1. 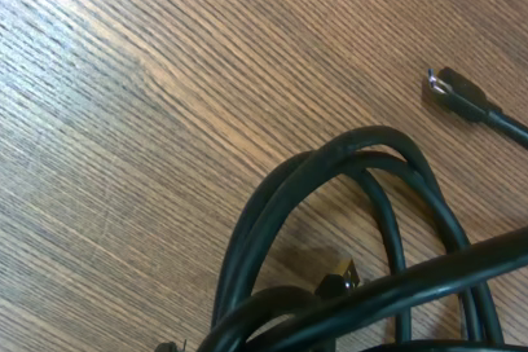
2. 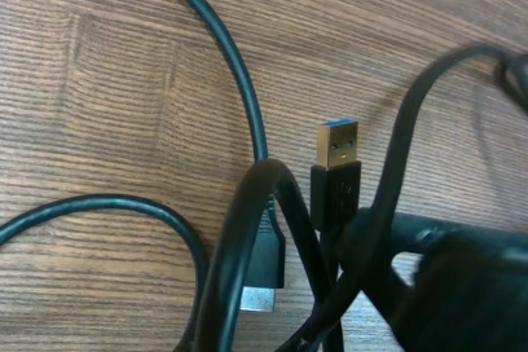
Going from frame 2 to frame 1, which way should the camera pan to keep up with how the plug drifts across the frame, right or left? right
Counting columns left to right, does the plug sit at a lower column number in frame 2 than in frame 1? yes
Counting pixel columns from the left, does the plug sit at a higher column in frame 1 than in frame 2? yes
